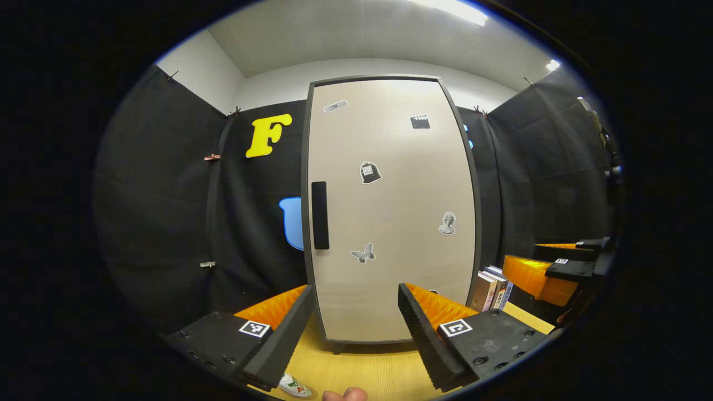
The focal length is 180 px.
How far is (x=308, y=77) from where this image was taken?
100.6 cm

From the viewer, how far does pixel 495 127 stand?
905 millimetres

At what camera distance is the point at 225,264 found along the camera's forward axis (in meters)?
0.774

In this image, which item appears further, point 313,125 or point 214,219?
point 214,219

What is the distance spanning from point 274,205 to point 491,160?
135.1cm

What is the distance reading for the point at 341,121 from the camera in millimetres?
380

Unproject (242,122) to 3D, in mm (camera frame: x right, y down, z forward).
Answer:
(-761, -616, 917)

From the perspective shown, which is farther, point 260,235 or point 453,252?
point 260,235

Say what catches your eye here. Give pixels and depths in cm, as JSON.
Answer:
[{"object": "tall cabinet", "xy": [390, 211], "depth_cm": 34.6}]

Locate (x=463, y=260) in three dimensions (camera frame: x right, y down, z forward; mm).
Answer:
(233, 142, 311)

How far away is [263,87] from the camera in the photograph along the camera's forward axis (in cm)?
99.6

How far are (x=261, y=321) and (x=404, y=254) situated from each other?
30.5 centimetres

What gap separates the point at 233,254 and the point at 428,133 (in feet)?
3.572

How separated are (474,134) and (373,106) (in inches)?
39.59

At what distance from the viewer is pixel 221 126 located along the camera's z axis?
2.885 feet

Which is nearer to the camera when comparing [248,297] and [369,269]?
[369,269]

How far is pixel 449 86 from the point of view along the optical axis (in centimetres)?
104.0

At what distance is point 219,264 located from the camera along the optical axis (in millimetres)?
757
